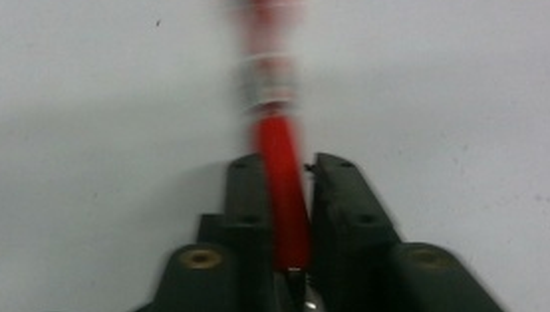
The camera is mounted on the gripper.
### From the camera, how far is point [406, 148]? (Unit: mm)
121

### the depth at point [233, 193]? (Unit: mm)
84

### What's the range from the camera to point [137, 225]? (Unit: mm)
106

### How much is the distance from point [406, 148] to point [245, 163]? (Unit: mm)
50

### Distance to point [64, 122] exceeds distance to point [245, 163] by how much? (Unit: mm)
20

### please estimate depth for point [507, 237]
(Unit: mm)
113

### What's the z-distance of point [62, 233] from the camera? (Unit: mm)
103

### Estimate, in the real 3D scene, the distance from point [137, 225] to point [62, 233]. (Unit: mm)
19

